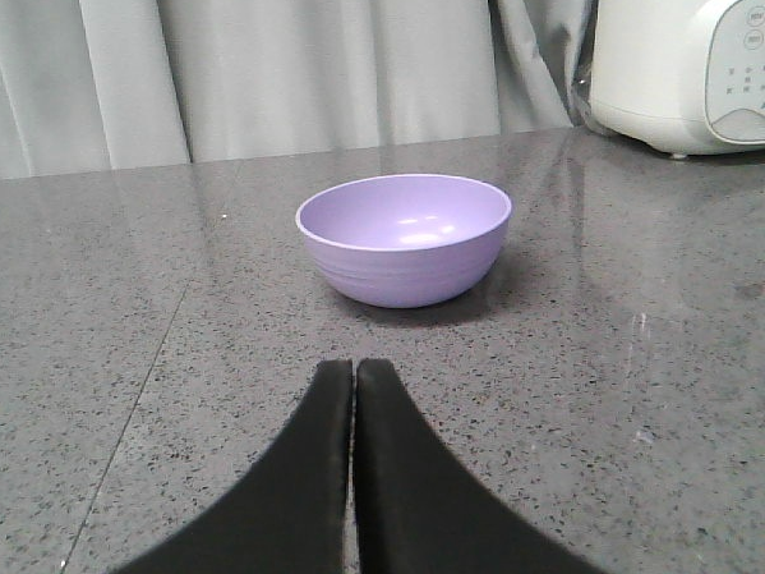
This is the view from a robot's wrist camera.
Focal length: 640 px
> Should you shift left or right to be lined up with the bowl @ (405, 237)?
Right.
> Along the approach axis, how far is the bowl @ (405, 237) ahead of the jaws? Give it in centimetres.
32.0 cm.
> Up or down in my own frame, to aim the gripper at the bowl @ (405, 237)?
Down.
